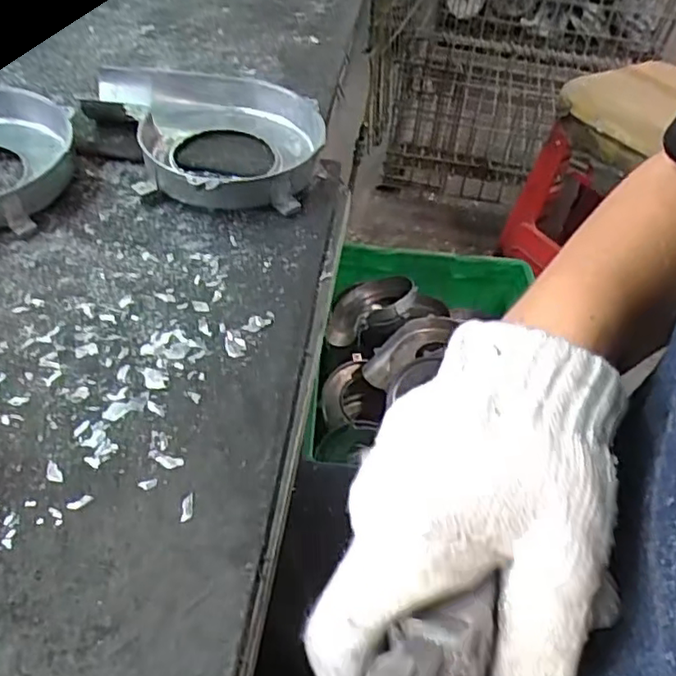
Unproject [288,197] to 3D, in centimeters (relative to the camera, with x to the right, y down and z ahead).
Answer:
(-3.6, -10.3, 47.2)

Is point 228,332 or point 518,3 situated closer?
point 228,332

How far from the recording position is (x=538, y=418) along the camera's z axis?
201mm

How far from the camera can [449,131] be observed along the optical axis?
154.3 centimetres

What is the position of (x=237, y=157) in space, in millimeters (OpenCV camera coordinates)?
(-81, -144, 516)

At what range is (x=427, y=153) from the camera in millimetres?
1601

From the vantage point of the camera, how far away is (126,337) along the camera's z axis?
0.377 metres

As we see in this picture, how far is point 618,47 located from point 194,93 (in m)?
1.603

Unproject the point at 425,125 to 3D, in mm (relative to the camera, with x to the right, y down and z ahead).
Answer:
(205, -498, 1509)

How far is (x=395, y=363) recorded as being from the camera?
1.115 meters

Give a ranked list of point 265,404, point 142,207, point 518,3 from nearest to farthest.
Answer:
point 265,404 → point 142,207 → point 518,3

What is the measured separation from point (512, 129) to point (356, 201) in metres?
0.403

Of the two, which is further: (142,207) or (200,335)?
(142,207)

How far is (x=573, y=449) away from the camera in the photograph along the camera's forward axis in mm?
197

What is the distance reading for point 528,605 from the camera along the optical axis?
7.24 inches

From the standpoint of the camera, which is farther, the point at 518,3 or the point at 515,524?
the point at 518,3

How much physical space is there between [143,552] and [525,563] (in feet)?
0.574

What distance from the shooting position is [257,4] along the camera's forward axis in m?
0.730

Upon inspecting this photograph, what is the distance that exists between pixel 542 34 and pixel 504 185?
42.7cm

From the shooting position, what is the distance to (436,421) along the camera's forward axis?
0.222m

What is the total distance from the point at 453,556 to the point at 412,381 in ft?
2.818

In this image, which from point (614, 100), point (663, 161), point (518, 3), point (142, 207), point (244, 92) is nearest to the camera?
point (663, 161)

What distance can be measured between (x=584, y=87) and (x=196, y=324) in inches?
38.72
